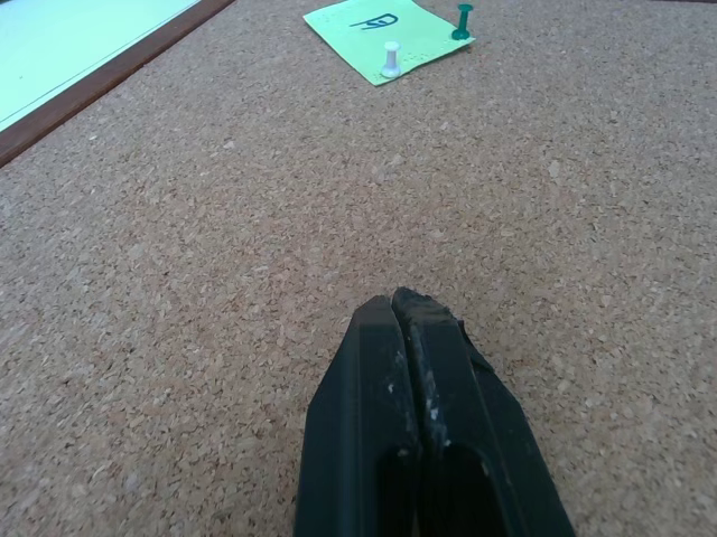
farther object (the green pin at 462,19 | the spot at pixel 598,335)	The green pin at 462,19
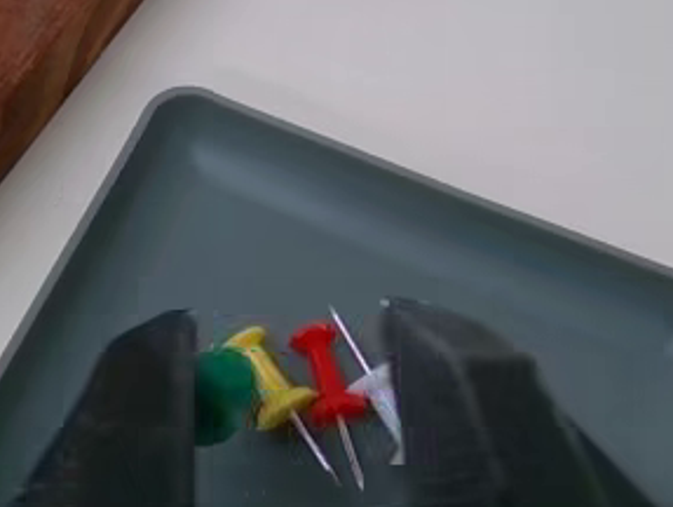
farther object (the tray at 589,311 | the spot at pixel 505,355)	The tray at 589,311
